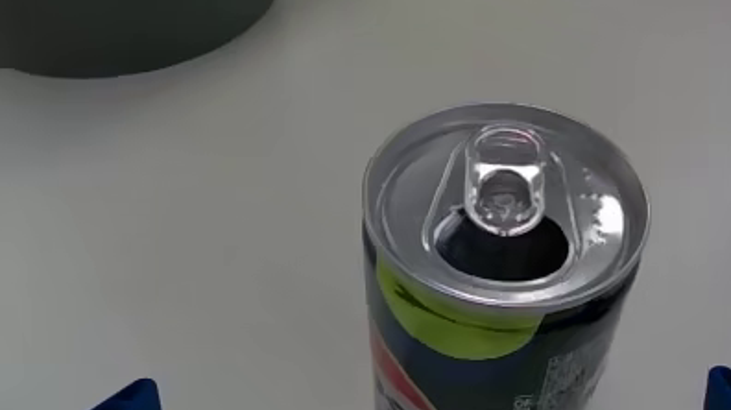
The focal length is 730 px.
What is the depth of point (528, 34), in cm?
35.9
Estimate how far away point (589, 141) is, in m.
0.143
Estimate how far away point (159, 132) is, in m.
0.298
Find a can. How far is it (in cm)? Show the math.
Pixel: (497, 279)
Endpoints: (370, 322), (617, 322)
Apparent size = 617 - 370 = 247 px
Real size ~ 4.7 cm
Distance = focal length * real size / apparent size = 730 * 4.7 / 247 = 13.9 cm
